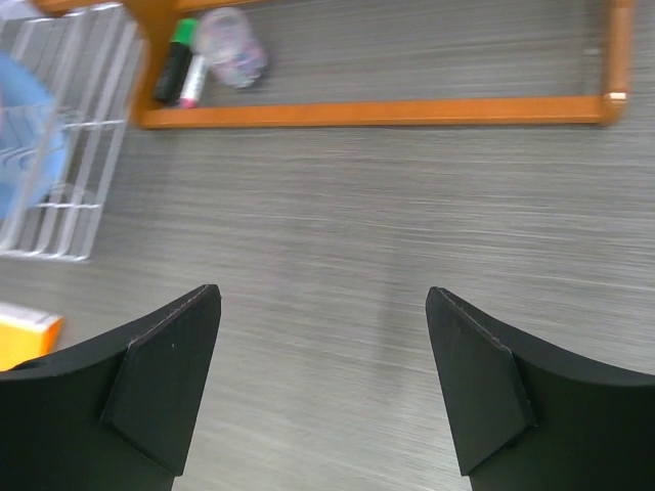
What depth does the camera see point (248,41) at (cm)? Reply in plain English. The camera is separated from point (248,41) by 39cm.
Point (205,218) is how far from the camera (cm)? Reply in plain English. Point (205,218) has a depth from the camera of 43cm.
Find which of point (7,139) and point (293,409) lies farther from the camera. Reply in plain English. Ranking point (7,139) and point (293,409) by depth, the farther comes out as point (7,139).
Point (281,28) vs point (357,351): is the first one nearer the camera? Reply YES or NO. NO
